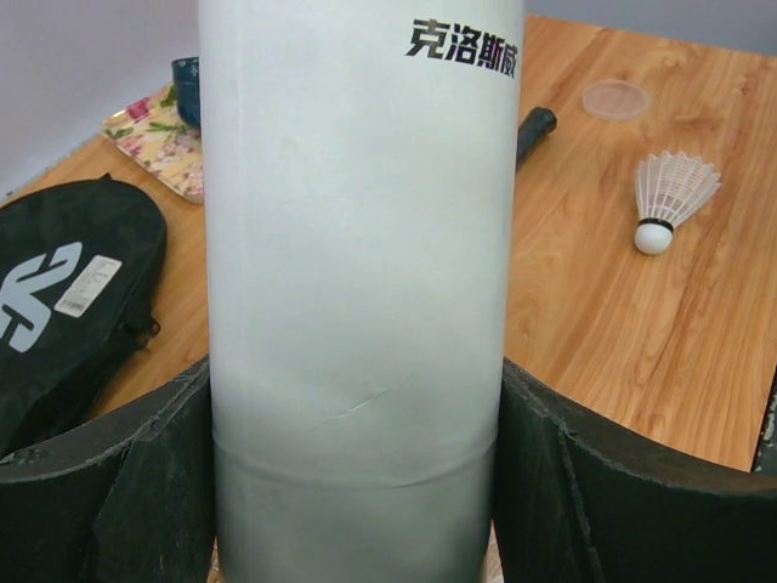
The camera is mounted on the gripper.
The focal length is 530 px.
To centre the shuttlecock seen at (676, 181) in the photo, should the shuttlecock seen at (676, 181) be slid right or left, as seen from the camera? left
An arrow drawn on the photo from the shuttlecock seen at (676, 181) to the white tube seen at (358, 130) points which way horizontally, left or right? left
